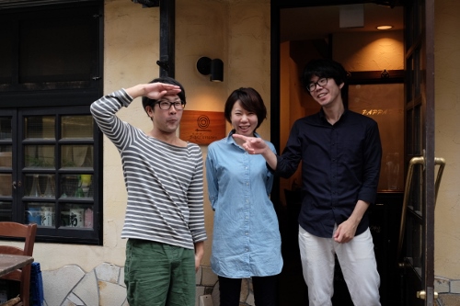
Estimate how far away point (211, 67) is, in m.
3.04
